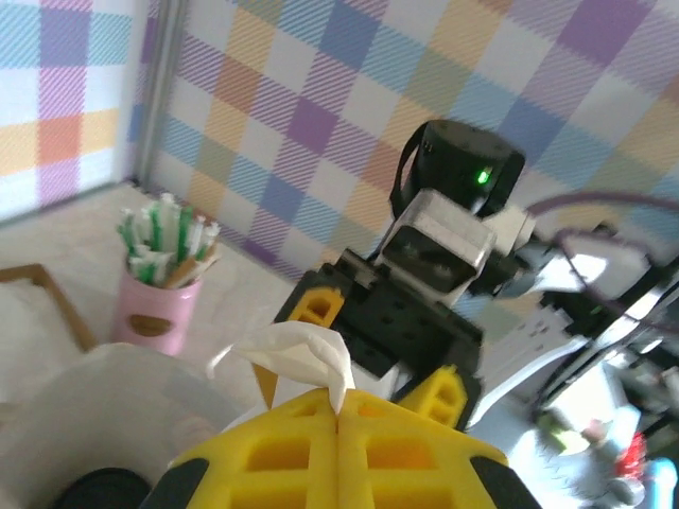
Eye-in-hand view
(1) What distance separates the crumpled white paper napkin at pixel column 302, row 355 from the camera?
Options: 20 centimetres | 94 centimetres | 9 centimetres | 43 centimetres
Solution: 9 centimetres
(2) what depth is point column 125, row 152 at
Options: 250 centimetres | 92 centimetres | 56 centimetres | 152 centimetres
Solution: 92 centimetres
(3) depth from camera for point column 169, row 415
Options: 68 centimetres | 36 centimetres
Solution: 36 centimetres
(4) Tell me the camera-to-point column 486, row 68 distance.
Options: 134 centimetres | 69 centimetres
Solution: 69 centimetres
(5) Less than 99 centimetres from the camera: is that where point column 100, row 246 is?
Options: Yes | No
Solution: Yes
